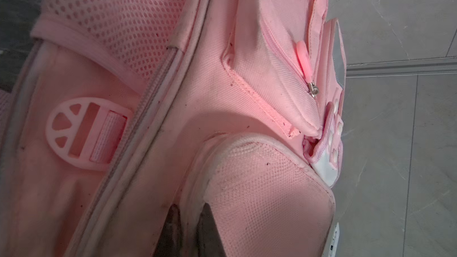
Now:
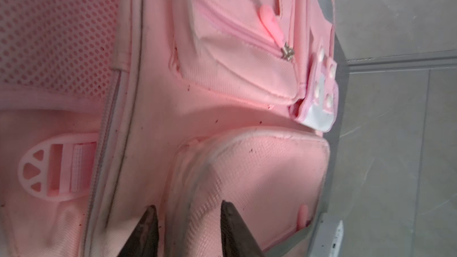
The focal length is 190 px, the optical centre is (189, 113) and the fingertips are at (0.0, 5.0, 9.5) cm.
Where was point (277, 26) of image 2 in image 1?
[308, 63]
